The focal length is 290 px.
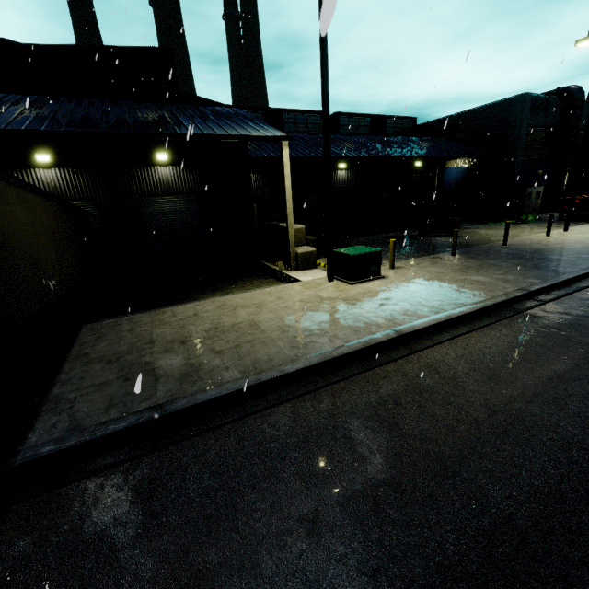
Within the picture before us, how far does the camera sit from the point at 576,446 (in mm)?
3852

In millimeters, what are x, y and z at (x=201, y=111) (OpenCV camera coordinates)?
(-4510, -8820, 14219)

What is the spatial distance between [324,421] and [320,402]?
1.49 ft

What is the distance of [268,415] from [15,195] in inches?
259

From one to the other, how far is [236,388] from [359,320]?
3.69m

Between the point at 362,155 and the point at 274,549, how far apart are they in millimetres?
22225

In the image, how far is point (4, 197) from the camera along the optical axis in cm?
538

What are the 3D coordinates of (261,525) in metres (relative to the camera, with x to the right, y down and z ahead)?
(-0.35, 2.50, 3.18)

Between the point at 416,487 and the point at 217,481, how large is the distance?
242cm

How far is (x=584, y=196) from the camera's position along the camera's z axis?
22438 millimetres

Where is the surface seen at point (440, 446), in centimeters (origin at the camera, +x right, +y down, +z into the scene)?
(198, 206, 399)

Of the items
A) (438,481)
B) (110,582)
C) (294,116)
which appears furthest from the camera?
(294,116)

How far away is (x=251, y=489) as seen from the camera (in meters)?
3.59

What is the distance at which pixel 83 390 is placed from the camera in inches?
210

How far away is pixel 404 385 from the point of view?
209 inches

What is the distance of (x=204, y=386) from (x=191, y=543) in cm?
243

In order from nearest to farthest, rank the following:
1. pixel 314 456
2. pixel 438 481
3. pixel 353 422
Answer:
1. pixel 438 481
2. pixel 314 456
3. pixel 353 422

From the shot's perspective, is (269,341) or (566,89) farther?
(566,89)

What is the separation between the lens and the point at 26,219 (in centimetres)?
617

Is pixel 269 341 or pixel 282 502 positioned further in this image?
pixel 269 341

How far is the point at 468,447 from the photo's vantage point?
3947 millimetres

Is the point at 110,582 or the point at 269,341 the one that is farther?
the point at 269,341

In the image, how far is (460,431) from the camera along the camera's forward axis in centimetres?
422
